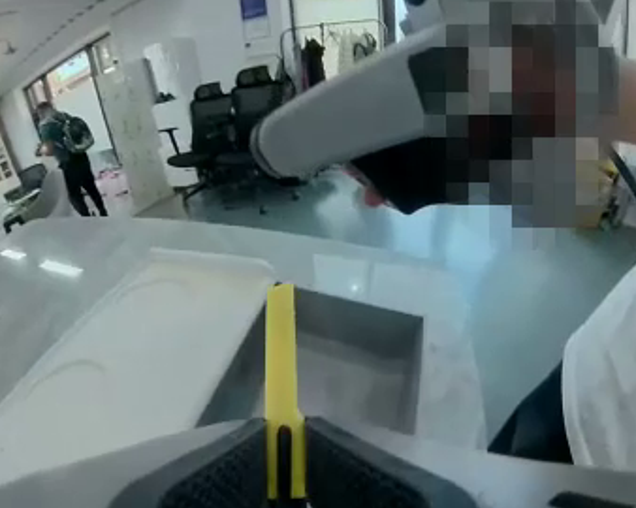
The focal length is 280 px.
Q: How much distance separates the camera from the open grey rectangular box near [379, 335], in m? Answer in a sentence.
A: The camera is separated from the open grey rectangular box near [379, 335] by 0.23m.
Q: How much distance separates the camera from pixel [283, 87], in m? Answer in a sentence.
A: The camera is separated from pixel [283, 87] by 2.40m.
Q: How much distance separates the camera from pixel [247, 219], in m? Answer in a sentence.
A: The camera is separated from pixel [247, 219] by 2.37m.
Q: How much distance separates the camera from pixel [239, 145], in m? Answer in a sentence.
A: The camera is separated from pixel [239, 145] by 2.44m.
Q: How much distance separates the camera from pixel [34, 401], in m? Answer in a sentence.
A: The camera is separated from pixel [34, 401] by 0.12m.
